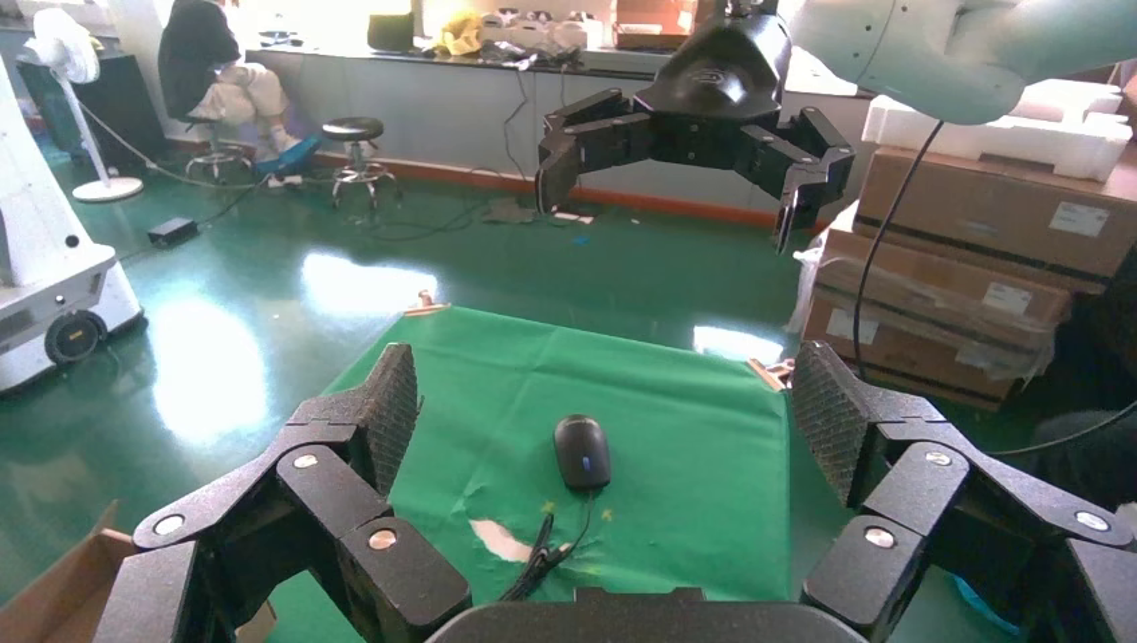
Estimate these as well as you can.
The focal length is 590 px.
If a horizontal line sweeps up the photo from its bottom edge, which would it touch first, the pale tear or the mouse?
The pale tear.
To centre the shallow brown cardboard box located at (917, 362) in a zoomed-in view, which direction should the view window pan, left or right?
Right.
